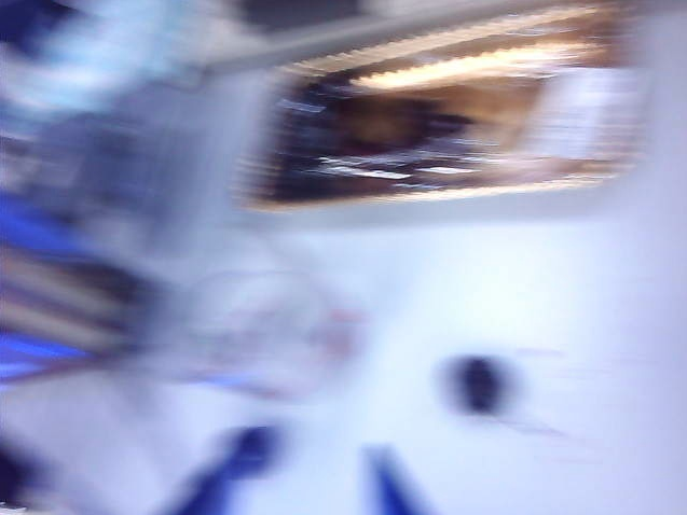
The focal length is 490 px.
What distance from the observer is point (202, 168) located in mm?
407

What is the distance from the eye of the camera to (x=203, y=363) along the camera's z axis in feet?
1.059

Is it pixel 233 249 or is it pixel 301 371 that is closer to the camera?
pixel 301 371

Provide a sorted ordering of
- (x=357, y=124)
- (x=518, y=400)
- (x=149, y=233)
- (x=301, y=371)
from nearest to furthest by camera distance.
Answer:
(x=518, y=400)
(x=301, y=371)
(x=357, y=124)
(x=149, y=233)

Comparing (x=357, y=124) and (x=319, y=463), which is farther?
(x=357, y=124)

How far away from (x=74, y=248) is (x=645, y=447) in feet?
1.006

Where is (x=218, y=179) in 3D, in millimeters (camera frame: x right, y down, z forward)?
(-100, -63, 394)

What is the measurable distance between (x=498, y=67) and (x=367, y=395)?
0.224 metres

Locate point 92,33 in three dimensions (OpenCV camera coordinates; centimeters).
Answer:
(-25.3, -22.6, 49.9)

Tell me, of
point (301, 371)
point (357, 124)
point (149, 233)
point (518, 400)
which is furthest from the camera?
point (149, 233)

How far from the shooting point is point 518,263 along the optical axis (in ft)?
0.889

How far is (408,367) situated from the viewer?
0.888ft

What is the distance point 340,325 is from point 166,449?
134 mm

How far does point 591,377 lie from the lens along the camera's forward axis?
0.234m

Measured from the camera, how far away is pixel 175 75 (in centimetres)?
44.7

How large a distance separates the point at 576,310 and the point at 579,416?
0.052 m

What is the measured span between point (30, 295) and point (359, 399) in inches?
7.79

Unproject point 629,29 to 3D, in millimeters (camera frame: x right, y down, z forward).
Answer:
(179, -143, 304)

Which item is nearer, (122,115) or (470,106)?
(470,106)

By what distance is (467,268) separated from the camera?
0.281 m

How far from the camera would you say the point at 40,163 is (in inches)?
18.34

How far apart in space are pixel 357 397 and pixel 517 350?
0.295ft

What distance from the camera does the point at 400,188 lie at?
0.299 meters
